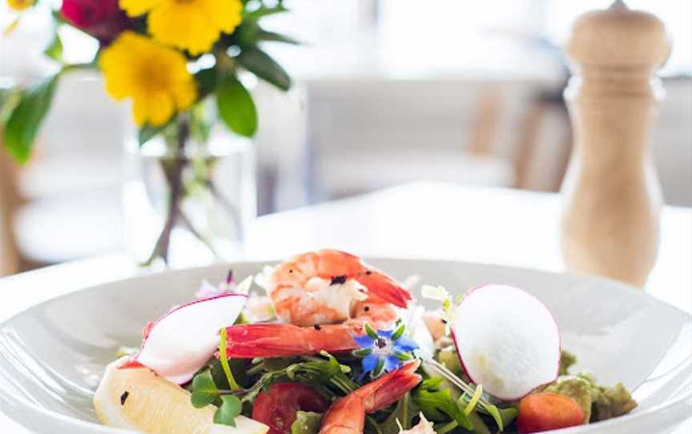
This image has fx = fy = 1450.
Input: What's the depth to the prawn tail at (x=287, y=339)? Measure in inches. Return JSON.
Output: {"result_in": 25}
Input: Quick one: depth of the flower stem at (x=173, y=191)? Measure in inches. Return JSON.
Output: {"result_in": 35}
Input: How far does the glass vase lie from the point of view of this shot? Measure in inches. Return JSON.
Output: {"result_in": 35}
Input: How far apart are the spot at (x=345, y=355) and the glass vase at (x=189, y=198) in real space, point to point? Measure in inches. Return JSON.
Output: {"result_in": 11}
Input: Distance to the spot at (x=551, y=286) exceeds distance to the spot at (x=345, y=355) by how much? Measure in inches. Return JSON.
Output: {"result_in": 5}
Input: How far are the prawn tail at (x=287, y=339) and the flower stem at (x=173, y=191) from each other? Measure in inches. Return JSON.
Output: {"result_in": 11}
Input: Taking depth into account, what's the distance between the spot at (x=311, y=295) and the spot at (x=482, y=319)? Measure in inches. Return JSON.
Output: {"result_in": 3}
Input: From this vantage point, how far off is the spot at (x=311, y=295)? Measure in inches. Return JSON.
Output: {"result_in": 26}
